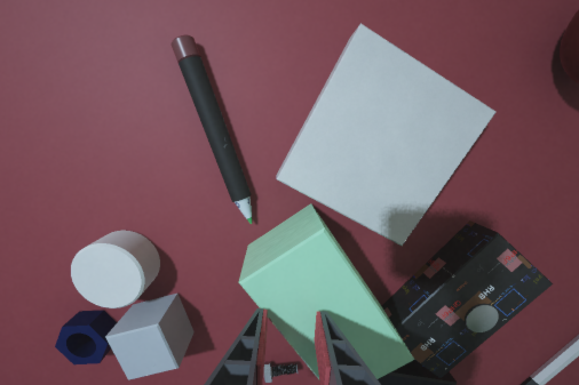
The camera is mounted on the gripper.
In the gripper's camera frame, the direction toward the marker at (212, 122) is up.
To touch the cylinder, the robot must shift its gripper 11cm left, 2cm up and 2cm forward.
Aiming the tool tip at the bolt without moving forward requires 1cm left and 8cm down.
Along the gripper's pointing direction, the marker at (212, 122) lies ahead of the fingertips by 4cm.
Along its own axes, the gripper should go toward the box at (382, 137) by 5cm right and 9cm up.
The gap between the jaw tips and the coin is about 13cm.
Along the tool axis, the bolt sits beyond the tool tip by 4cm.
